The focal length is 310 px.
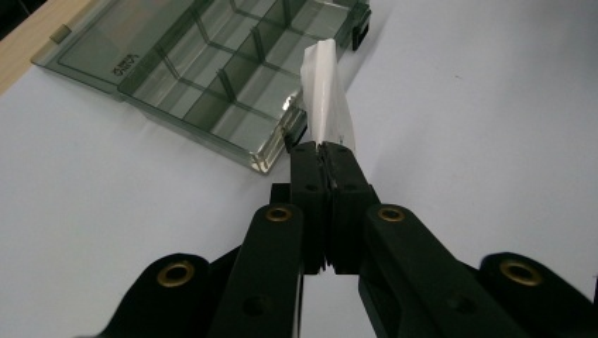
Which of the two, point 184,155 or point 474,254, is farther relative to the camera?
point 184,155

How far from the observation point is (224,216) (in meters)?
0.224

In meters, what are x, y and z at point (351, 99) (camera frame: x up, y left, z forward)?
(0.059, -0.044, 0.258)

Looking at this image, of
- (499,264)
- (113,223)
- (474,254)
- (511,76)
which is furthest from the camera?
(511,76)

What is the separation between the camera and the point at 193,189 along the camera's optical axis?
23.5 cm

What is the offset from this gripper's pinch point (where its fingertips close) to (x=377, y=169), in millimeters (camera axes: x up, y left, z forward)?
(2, -49, 119)

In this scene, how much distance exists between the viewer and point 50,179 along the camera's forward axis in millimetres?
248

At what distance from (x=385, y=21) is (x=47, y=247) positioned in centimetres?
34.1

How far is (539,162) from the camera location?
22.4 centimetres

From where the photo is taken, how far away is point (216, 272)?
6.3 cm

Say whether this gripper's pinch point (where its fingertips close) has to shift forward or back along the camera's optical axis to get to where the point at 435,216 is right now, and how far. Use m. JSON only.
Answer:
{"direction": "forward", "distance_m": 0.101}

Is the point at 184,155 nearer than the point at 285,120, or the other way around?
the point at 285,120

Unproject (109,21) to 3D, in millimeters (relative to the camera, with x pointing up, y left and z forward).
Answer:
(150, 192, 308)

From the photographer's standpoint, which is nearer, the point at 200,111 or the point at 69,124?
the point at 200,111

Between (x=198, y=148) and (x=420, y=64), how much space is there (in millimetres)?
205

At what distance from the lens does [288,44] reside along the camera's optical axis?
0.287 meters

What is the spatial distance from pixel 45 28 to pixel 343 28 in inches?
13.68

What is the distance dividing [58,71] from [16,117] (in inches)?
2.22

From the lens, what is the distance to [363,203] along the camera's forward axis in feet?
0.267

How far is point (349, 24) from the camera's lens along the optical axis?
0.251 m

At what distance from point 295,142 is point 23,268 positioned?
21.5 cm

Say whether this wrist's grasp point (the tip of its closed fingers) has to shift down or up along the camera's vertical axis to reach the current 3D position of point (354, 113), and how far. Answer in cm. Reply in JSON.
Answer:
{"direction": "up", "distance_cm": 4.8}

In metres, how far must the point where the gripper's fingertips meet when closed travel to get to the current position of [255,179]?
0.130

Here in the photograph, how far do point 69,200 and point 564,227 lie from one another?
14.17 inches

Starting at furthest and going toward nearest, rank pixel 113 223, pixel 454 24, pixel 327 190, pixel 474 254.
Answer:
pixel 454 24 > pixel 113 223 > pixel 474 254 > pixel 327 190

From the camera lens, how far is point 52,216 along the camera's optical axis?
233mm

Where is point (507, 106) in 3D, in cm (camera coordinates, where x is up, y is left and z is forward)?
(5.1, -16.8, 24.5)
